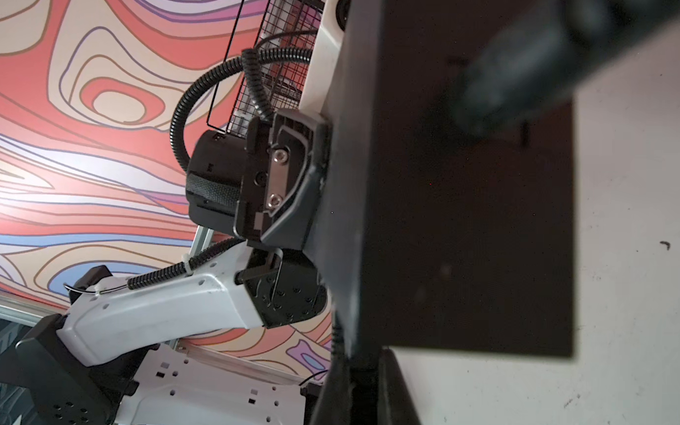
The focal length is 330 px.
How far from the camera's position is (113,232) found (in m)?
0.679

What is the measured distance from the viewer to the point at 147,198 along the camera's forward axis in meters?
0.655

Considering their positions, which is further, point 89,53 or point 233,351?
point 233,351

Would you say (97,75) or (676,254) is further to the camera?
(97,75)

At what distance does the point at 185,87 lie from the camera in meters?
0.578

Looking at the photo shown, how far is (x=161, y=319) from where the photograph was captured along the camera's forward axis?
13.19 inches

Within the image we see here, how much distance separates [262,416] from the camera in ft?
1.334

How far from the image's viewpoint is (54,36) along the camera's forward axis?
1.779ft

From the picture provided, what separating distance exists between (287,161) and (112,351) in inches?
12.53

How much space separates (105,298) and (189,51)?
0.395 m

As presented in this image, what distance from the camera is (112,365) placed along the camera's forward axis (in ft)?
1.242

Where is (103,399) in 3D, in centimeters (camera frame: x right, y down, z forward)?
(-24.0, 17.7, 37.3)

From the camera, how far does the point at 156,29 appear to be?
1.784ft

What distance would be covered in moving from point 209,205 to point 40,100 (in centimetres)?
56.1

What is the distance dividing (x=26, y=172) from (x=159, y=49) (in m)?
0.325

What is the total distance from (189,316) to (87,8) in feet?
1.691

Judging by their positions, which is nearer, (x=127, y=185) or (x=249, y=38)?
(x=249, y=38)

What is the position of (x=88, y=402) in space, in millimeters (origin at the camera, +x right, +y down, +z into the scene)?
(-252, 177, 368)

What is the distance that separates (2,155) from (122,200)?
7.76 inches

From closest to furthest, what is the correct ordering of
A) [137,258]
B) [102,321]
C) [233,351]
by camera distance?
[102,321] < [137,258] < [233,351]

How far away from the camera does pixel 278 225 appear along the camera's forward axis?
14.8 centimetres

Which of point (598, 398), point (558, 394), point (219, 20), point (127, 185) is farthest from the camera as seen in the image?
point (127, 185)

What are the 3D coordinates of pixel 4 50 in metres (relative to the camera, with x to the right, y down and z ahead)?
(-0.536, -0.247, 0.547)
